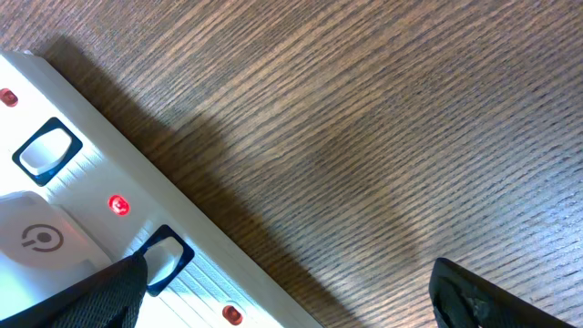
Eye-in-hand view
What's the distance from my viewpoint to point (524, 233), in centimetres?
9.6 cm
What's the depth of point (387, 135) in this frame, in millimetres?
99 mm
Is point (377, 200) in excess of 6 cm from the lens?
yes
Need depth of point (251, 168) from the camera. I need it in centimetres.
11.1 cm
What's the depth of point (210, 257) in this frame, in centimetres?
10.0 cm
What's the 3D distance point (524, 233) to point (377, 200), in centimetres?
4.8 cm
